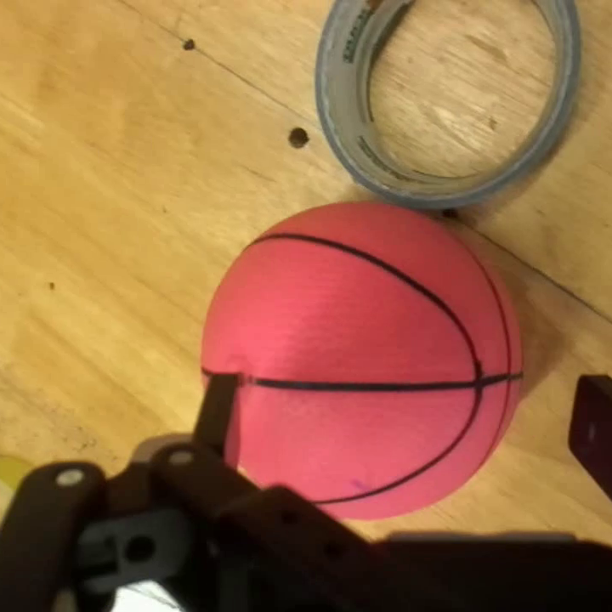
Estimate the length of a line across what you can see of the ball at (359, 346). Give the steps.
Actual span ≈ 10.5 cm
Edges: (320, 207), (407, 511)
Span in pixels = √((407 − 320)² + (511 − 207)²) = 316 px
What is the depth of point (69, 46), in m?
0.324
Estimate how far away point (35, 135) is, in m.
0.347
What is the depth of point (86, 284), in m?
0.361
